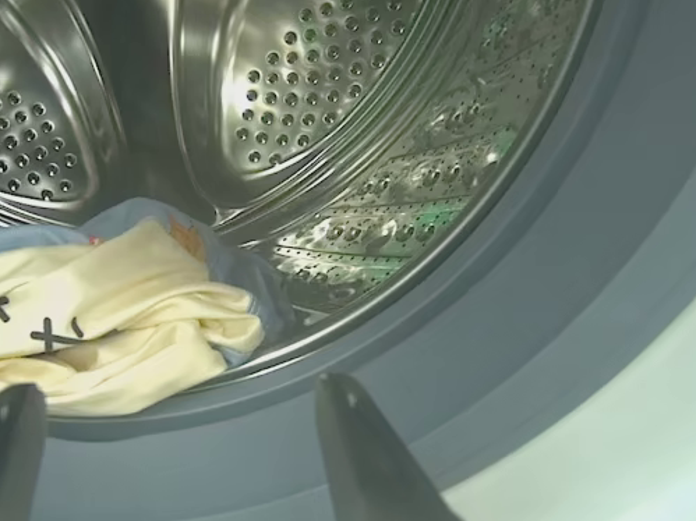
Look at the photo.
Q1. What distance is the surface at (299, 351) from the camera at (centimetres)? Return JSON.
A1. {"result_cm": 25.3}

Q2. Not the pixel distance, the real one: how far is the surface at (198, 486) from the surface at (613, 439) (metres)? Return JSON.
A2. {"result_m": 0.126}

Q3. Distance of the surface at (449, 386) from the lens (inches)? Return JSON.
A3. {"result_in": 8.3}

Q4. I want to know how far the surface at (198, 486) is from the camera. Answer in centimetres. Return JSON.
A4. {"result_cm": 21.4}

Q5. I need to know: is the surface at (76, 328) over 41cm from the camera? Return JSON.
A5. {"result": false}

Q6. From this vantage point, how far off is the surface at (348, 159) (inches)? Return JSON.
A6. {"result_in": 19.5}

